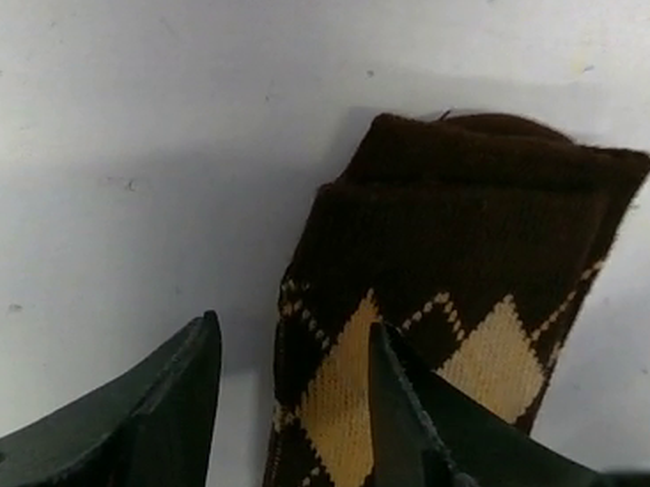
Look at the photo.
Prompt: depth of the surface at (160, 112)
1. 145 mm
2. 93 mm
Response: 1. 145 mm

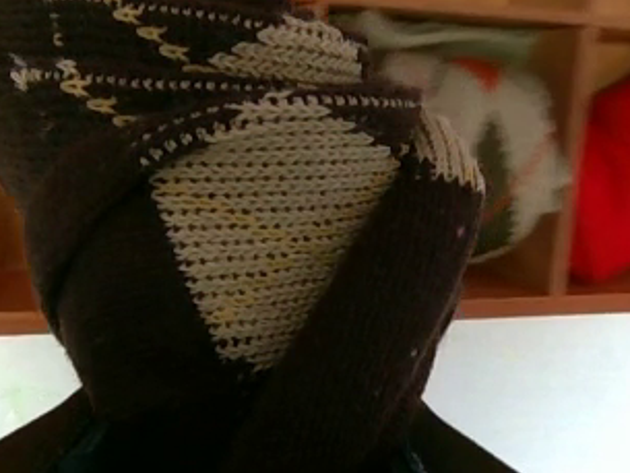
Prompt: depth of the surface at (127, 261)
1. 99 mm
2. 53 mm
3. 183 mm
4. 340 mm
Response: 1. 99 mm

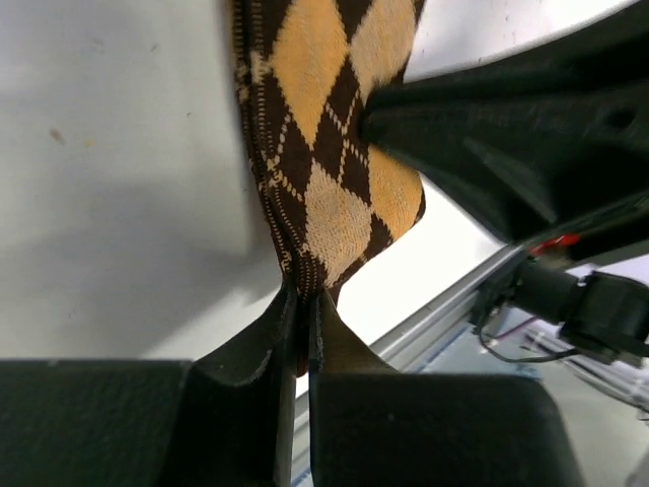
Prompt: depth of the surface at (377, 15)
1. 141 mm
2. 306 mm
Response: 1. 141 mm

